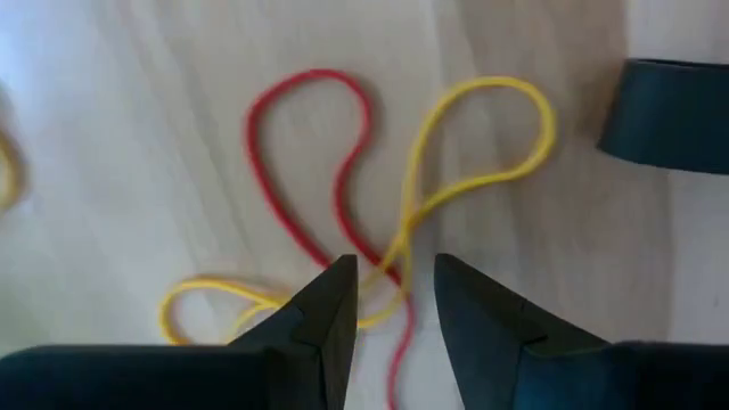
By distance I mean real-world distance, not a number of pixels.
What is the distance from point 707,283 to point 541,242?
0.05 metres

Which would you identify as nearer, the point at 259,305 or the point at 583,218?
the point at 583,218

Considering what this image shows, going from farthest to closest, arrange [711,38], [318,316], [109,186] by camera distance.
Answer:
[109,186], [711,38], [318,316]

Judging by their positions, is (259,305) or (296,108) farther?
(259,305)

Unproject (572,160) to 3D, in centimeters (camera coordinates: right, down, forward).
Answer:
(5.7, -1.3, 10.1)

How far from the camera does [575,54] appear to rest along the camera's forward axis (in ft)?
0.30

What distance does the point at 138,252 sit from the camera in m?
0.12

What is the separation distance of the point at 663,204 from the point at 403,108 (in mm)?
78

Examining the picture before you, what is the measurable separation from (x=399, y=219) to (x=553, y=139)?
4.8 centimetres

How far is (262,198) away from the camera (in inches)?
4.49

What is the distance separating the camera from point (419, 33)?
0.311 feet

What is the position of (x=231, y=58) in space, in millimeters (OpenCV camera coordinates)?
(-37, -41, 101)

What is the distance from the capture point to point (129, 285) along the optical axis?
13.0 centimetres

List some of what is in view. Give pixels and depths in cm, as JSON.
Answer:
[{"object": "wooden table", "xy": [137, 136], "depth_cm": 11.1}]

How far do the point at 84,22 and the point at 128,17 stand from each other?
1.3 centimetres

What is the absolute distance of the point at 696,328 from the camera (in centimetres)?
11.4

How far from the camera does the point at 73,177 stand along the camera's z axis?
0.12 meters

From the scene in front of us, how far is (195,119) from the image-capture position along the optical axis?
0.11 metres
